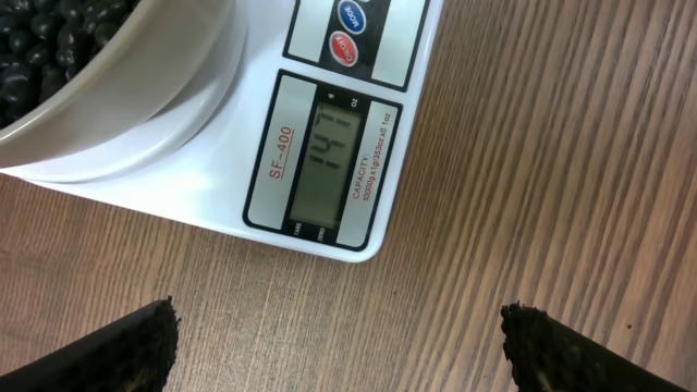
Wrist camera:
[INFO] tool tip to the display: 0.070 meters
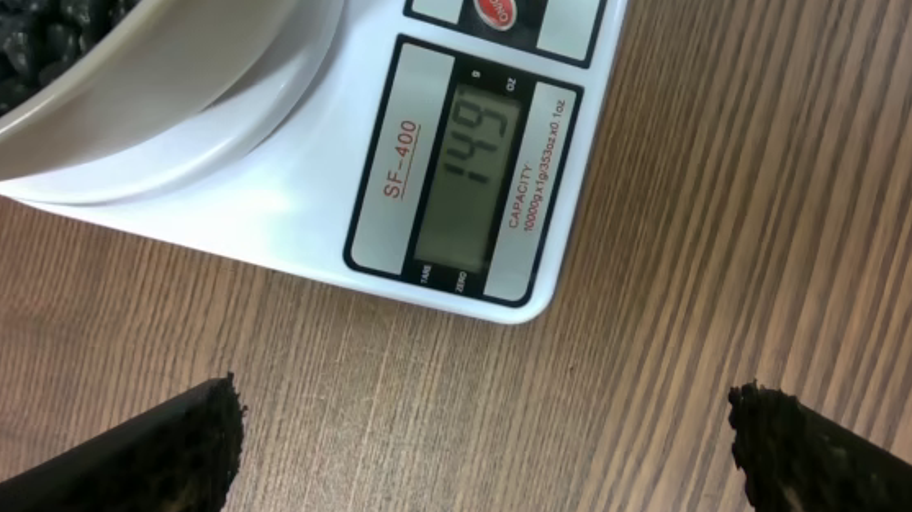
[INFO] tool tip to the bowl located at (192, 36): 0.079 meters
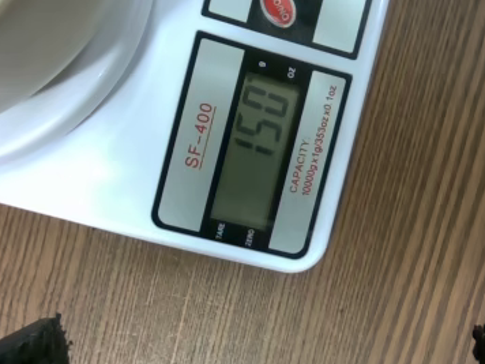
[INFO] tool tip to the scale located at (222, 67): 0.095 meters
